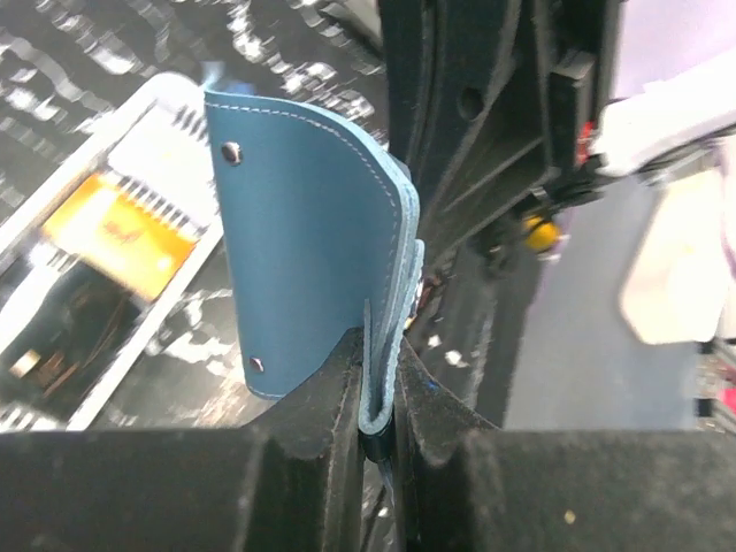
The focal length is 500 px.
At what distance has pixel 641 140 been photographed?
442 millimetres

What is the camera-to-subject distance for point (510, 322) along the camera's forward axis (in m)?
0.576

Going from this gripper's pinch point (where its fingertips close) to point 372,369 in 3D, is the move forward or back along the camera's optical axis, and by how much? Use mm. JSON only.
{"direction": "back", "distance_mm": 37}

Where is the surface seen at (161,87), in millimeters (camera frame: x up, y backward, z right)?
(144, -384, -158)

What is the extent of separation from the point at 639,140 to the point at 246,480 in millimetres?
501

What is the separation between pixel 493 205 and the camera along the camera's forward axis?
196 millimetres

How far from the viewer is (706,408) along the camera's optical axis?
2.431 ft

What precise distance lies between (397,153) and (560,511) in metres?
0.156

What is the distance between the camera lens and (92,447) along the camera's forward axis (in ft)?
0.109

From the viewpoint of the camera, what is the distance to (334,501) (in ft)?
0.174

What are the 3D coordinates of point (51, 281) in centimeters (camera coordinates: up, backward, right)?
(-0.4, -34.1, -21.5)

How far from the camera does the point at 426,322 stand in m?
0.515

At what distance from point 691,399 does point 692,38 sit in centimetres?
52.8

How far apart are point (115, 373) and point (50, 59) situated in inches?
9.80

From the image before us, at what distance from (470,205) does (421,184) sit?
0.106ft

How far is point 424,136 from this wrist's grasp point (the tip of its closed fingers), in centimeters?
6.9

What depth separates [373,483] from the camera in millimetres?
447

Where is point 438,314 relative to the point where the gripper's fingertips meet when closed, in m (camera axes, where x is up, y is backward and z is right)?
(-0.022, -0.378, 0.073)

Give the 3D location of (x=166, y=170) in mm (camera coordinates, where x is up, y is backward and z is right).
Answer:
(82, -392, -157)

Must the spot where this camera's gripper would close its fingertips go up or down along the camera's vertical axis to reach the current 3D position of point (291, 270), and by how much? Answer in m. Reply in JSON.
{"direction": "up", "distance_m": 0.021}

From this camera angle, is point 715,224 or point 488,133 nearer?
point 488,133

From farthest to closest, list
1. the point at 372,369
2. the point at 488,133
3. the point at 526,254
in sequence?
the point at 526,254
the point at 488,133
the point at 372,369

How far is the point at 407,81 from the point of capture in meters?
0.159

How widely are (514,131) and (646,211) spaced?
75.6 cm

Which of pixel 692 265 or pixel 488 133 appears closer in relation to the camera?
pixel 488 133

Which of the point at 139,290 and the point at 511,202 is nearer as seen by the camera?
the point at 511,202

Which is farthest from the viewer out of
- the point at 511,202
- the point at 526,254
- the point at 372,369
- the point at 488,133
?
the point at 526,254
